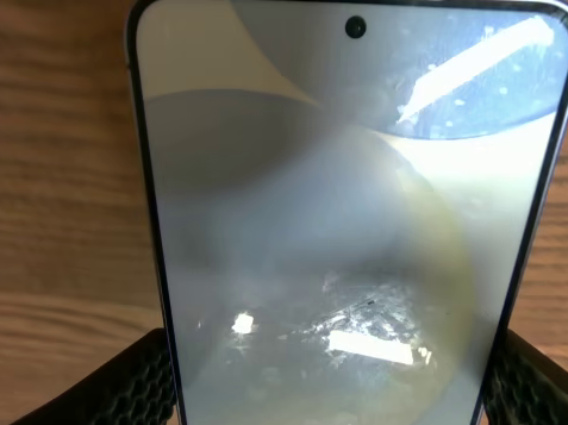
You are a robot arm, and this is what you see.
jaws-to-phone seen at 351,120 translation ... 7 mm right; 57 mm up; 3 mm back.
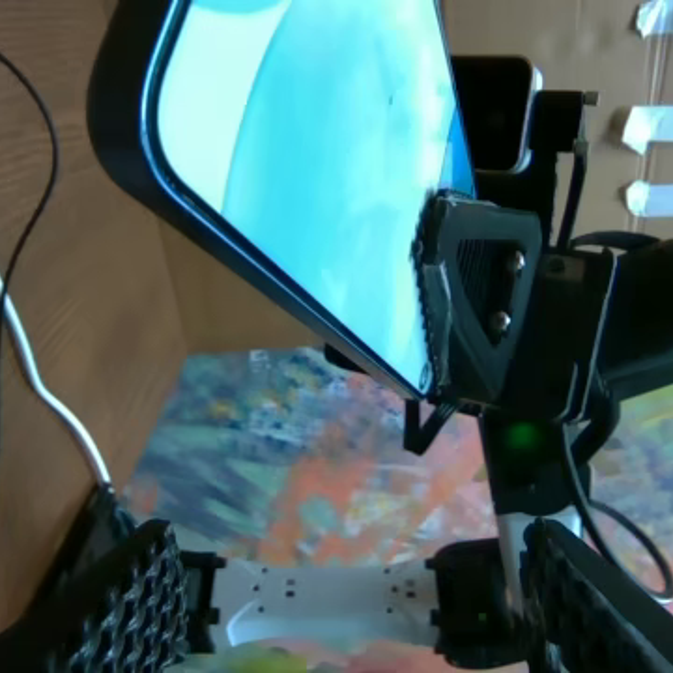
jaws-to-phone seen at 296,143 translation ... 5 mm left; 59 mm up; 20 mm forward.
